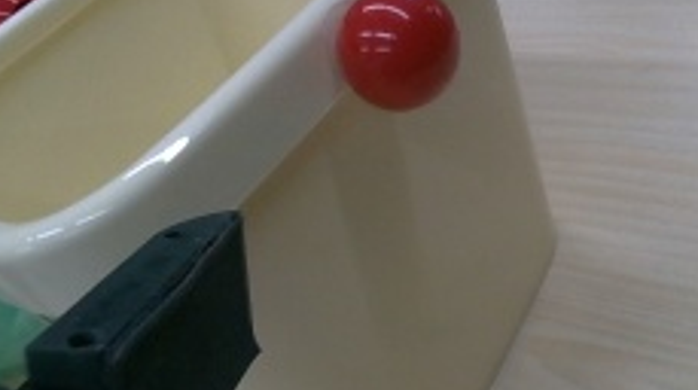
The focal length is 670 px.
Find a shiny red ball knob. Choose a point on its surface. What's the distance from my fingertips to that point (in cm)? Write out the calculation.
Where the fingertips would meet: at (493, 239), depth ≈ 11.2 cm
Shiny red ball knob: at (400, 35), depth ≈ 13.0 cm
Forward = object depth − fingertip depth = 13.0 − 11.2 = 1.8 cm
Right of the fingertips ≈ -1.7 cm
Down from the fingertips ≈ -3.9 cm
Straight-line distance = √(forward² + right² + down²) = √(1.8² + (-1.7)² + (-3.9)²) = 4.6 cm
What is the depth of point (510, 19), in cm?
40.3
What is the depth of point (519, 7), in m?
0.409
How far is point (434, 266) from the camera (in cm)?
19.9
